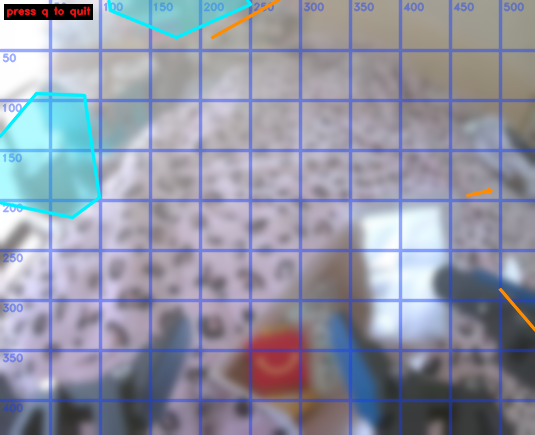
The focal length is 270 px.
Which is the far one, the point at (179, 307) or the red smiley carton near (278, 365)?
The point at (179, 307).
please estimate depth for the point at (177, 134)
0.579 m.
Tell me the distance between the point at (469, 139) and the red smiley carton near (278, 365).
1.220 m.
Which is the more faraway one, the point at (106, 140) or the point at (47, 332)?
The point at (106, 140).
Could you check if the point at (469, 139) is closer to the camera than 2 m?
Yes.
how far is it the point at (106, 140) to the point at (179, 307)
0.790 m.
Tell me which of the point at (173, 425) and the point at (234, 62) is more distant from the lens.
The point at (234, 62).
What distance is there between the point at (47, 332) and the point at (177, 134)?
0.481 m.
